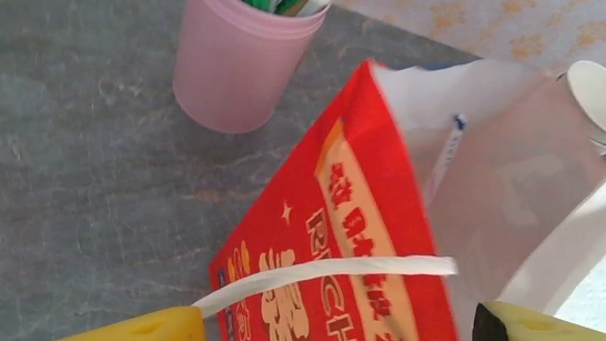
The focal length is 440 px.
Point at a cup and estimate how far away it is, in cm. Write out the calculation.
Location: (239, 57)
Edge pixels: (180, 32), (288, 78)
Size in pixels = √((288 − 180)² + (78 − 32)²) = 117 px
Actual size ≈ 9.8 cm
Distance from the camera = focal length × actual size / size in pixels = 440 × 9.8 / 117 = 36.9 cm
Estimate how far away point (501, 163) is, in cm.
23.1
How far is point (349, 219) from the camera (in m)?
0.16
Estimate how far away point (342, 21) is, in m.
0.57
